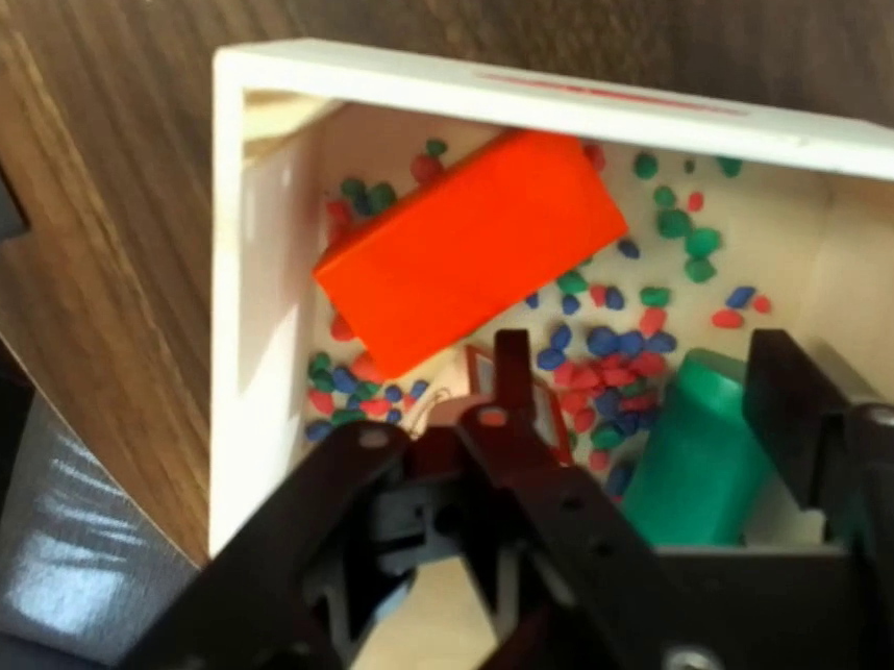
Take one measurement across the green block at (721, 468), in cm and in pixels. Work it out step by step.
Physical span ≈ 2.9 cm
Edges: (648, 437), (764, 487)
Apparent span = √((764 − 648)² + (487 − 437)²) = 126 px
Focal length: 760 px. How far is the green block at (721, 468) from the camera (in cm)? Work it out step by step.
Distance from the camera = focal length × physical span ÷ apparent span = 760 × 2.9 ÷ 126 = 17.5 cm
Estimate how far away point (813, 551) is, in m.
0.097
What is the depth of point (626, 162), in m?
0.181
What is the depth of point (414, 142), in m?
0.179
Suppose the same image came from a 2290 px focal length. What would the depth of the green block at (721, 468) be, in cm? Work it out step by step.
Distance from the camera = focal length × physical span ÷ apparent span = 2290 × 2.9 ÷ 126 = 52.7 cm
